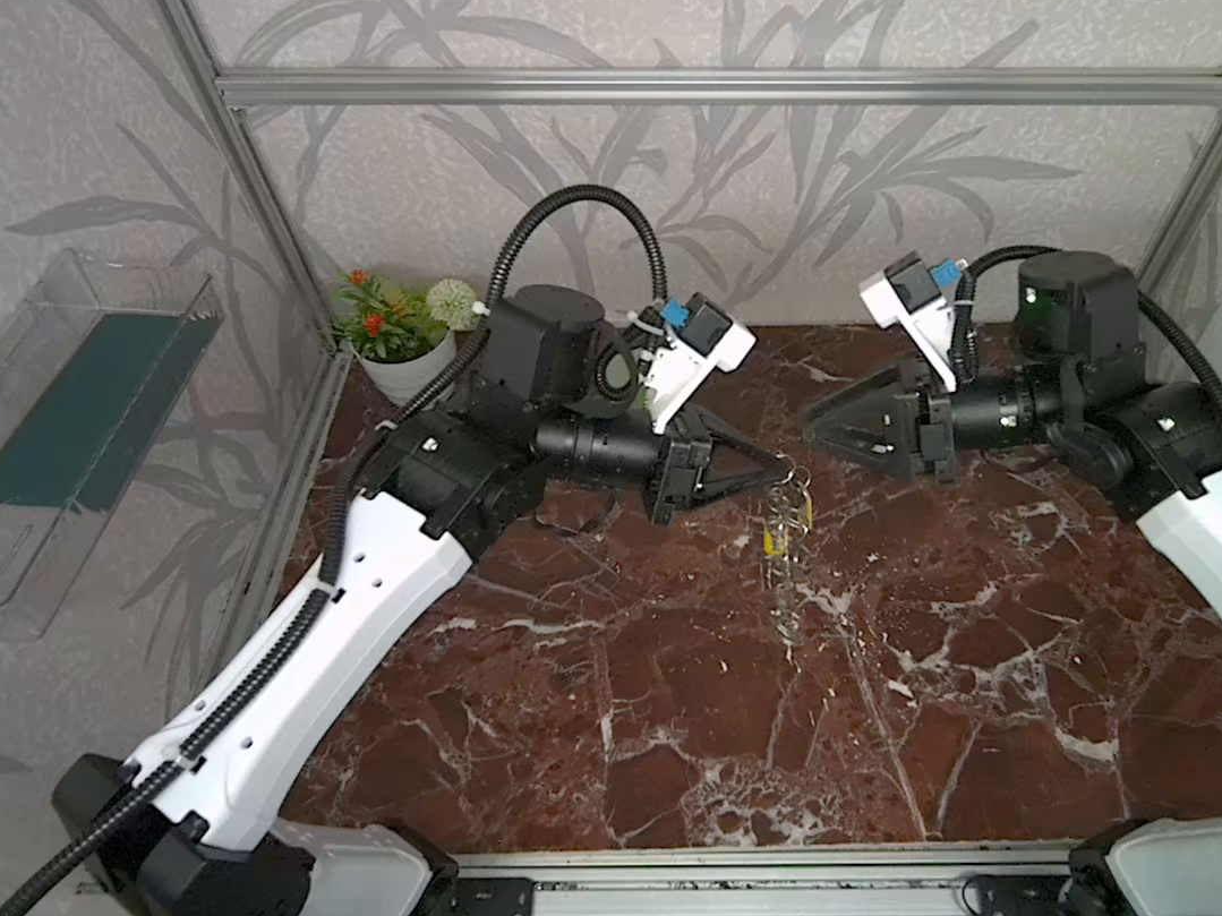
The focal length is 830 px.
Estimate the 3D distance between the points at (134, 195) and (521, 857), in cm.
77.2
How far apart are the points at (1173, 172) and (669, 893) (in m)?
1.037
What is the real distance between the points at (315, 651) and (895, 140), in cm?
88.8
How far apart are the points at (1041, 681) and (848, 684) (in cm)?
20.7
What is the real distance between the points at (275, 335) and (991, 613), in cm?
98.9
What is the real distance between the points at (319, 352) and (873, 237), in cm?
83.6
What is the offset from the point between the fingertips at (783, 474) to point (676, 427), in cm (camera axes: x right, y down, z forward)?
-7.6, -3.6, -5.7
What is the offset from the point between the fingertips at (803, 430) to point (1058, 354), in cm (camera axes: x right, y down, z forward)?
15.3, -5.1, -7.2
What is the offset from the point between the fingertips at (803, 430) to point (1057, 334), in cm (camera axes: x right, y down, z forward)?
15.1, -6.4, -7.7
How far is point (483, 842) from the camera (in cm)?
79.7
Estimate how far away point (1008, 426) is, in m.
0.561
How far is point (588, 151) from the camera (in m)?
1.051
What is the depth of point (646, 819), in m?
0.810
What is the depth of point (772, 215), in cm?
112.8
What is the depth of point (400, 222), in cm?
112.4
